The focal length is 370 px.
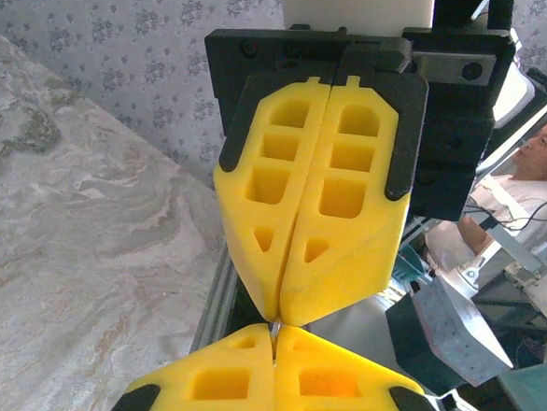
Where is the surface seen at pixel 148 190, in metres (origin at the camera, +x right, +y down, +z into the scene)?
(-0.198, -0.024, 0.579)

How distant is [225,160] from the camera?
9.9 cm

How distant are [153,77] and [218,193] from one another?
0.69 metres

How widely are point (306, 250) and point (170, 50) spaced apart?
69.9 centimetres

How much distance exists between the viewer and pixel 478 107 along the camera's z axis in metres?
0.13

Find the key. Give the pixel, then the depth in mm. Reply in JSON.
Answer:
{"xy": [273, 329], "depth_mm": 85}

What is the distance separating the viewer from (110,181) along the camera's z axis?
1.744 feet

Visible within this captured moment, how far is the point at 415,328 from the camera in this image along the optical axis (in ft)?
2.38

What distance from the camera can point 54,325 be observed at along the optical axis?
1.073ft

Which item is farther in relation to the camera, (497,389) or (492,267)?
(497,389)

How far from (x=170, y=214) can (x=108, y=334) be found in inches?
9.63

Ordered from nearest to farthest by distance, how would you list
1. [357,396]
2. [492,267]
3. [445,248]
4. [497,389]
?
[357,396] < [492,267] < [445,248] < [497,389]

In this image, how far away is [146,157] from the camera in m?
0.65

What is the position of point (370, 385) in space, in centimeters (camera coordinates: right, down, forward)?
(1.7, 3.2, 6.4)

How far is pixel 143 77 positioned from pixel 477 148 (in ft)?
2.29

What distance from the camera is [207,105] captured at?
722mm

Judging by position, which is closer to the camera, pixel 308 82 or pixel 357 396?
pixel 357 396

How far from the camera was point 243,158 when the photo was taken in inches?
3.85
